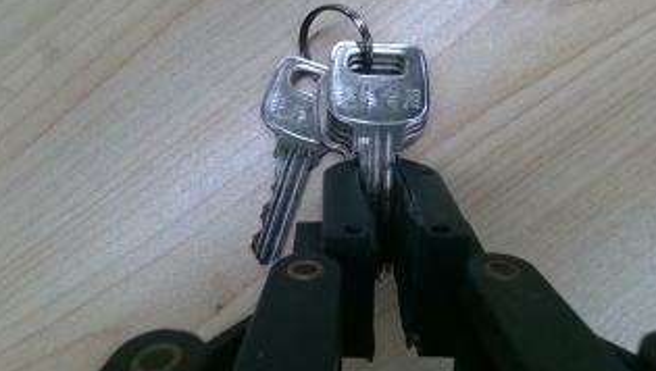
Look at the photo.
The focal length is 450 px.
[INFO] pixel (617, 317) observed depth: 11 cm
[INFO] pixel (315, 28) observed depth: 11 cm
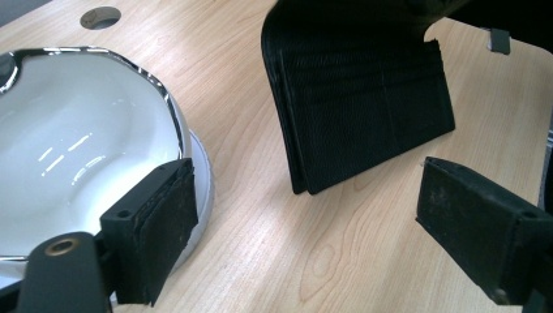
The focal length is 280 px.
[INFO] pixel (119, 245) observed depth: 6 cm
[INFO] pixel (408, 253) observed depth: 21 cm
